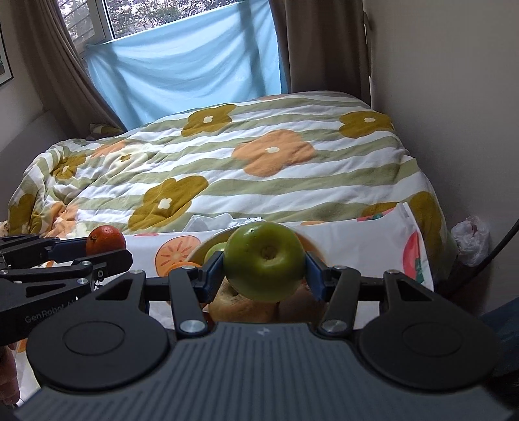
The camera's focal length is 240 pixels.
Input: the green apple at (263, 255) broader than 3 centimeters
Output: Yes
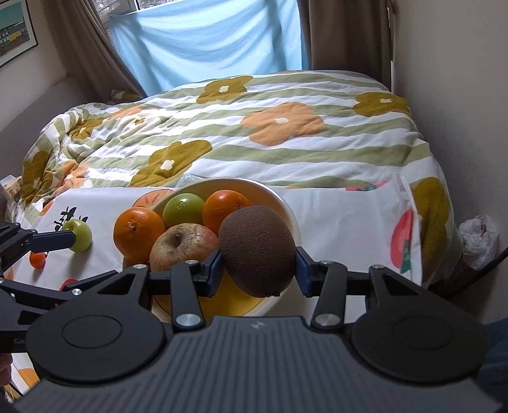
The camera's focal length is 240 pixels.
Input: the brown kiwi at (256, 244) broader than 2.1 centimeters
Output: Yes
